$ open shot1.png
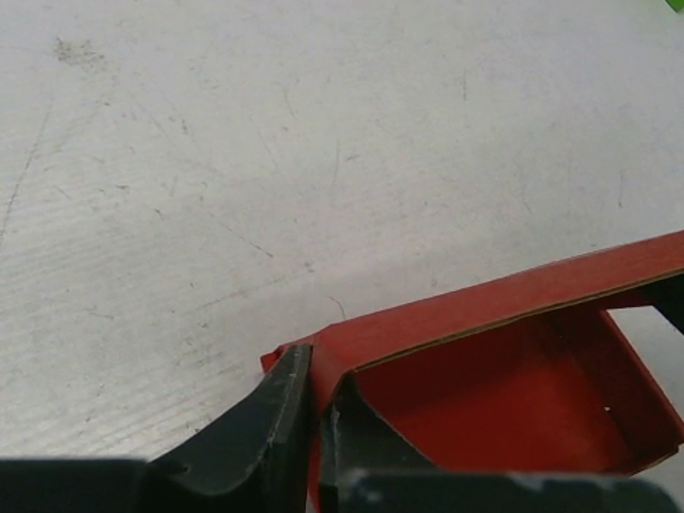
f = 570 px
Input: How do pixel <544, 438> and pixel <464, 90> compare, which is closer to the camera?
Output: pixel <544, 438>
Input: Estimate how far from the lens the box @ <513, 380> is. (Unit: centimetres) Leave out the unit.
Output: 23.4
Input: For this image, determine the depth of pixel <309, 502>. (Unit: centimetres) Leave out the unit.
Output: 4.0
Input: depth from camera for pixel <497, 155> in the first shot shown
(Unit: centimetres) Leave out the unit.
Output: 28.9
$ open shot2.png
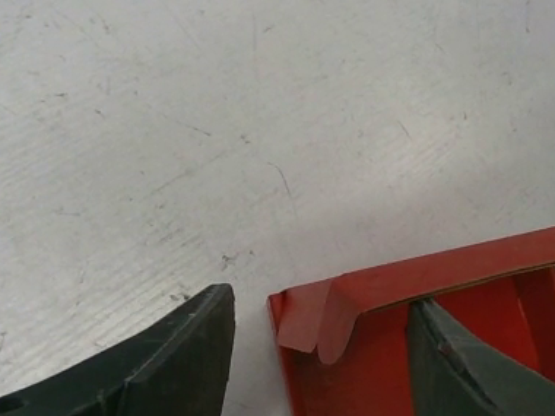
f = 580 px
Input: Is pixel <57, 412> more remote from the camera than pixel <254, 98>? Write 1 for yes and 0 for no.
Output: 0
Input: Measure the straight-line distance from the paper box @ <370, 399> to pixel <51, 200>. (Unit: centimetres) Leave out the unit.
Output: 16.0
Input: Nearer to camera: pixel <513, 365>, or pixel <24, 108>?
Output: pixel <513, 365>
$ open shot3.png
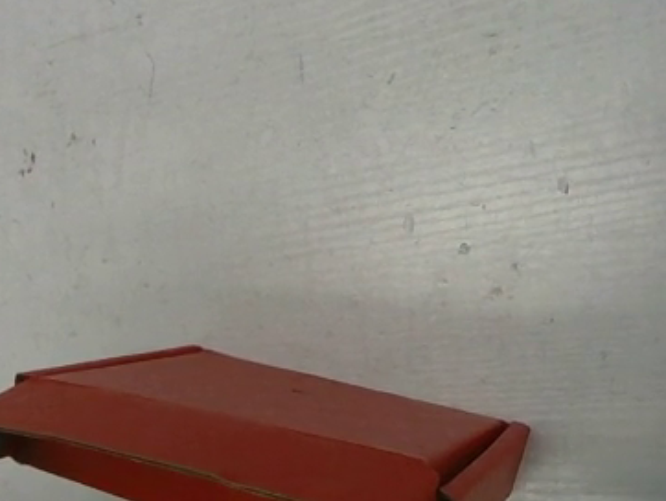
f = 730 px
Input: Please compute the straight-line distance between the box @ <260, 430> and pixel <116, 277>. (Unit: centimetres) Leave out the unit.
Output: 14.3
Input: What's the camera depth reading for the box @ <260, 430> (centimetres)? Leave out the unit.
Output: 17.2
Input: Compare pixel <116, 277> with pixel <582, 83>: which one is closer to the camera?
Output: pixel <582, 83>
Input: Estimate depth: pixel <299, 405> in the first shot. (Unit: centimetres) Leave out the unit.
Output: 10.3
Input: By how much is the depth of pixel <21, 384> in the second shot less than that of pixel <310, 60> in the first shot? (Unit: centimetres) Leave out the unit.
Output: 5.0
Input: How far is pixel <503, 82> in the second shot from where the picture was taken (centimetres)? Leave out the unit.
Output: 30.1
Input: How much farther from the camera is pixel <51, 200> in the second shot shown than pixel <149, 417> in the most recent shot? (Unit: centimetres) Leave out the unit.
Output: 7.1
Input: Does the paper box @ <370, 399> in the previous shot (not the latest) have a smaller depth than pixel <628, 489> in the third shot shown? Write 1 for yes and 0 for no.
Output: 0
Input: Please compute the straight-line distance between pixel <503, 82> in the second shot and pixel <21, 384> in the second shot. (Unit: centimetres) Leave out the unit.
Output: 26.8
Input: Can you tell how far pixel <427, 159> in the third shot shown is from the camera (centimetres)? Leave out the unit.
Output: 23.7
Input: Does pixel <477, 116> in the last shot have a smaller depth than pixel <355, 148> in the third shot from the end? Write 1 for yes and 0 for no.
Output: 1
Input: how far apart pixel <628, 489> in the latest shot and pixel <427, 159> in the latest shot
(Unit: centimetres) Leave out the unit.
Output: 11.9
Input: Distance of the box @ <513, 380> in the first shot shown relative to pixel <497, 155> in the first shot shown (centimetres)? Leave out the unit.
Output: 11.6
